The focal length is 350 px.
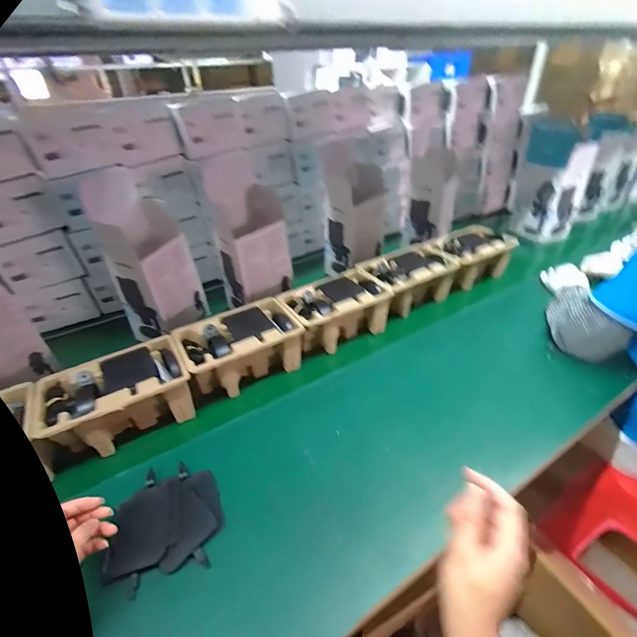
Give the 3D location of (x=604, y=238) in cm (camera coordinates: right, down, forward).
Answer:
(109.8, -30.8, 133.2)

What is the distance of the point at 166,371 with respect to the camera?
2.045ft

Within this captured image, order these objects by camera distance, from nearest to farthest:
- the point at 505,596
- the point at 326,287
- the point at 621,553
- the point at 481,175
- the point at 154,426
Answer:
the point at 505,596 → the point at 154,426 → the point at 326,287 → the point at 621,553 → the point at 481,175

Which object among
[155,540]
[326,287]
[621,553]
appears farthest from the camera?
[621,553]

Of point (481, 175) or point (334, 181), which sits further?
point (481, 175)

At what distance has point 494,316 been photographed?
2.633 feet

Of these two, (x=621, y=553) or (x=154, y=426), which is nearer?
(x=154, y=426)

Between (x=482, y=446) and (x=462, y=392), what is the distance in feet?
0.363

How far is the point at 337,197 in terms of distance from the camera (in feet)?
3.329

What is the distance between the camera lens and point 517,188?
1305 mm

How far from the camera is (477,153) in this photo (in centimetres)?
128.2

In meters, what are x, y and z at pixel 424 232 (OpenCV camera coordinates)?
(0.318, -0.259, 1.044)

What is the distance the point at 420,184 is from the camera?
99.3cm

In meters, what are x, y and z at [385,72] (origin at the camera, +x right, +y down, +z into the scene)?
(0.338, -1.242, 1.755)

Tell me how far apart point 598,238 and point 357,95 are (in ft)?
3.434

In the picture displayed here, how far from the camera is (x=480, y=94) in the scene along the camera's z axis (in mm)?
1147

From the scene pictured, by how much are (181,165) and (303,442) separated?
0.718 metres

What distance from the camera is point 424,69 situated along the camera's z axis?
172.8 cm

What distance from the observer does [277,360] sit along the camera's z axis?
73.8 cm

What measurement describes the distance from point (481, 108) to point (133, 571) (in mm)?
1490

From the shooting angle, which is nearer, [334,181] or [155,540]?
[155,540]

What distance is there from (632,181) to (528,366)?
121.9 centimetres

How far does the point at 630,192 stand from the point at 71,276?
1.978m
